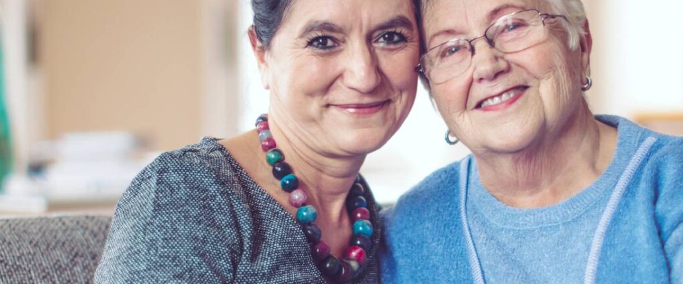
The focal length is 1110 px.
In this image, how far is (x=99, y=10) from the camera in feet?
13.2

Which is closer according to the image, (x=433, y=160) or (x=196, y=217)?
(x=196, y=217)

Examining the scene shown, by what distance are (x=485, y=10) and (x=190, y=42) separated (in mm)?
2945

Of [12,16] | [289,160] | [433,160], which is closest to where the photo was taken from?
[289,160]

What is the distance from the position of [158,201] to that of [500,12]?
500mm

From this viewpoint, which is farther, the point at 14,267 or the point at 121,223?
the point at 14,267

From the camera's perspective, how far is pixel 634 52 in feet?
17.5

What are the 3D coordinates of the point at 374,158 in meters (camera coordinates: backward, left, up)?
(-5.08, -0.15, -0.07)

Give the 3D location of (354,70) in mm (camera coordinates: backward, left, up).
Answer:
(-1370, -16, 89)

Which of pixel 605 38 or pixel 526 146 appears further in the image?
pixel 605 38

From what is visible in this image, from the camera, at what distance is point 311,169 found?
4.79ft

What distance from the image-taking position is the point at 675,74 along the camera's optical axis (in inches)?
202

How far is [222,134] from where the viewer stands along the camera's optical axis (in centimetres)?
430

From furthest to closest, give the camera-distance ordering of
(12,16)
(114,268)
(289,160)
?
(12,16) > (289,160) > (114,268)

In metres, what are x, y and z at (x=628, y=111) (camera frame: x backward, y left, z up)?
(-5.38, -1.41, 0.15)

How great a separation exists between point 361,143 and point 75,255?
0.47 metres

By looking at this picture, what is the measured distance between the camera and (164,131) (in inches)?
165

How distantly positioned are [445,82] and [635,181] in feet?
0.90

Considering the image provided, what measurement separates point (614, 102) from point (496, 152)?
4.19 meters

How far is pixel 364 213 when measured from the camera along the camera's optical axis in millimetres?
1508

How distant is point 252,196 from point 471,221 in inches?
12.8

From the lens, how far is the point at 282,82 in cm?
140

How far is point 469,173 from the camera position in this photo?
5.15 feet
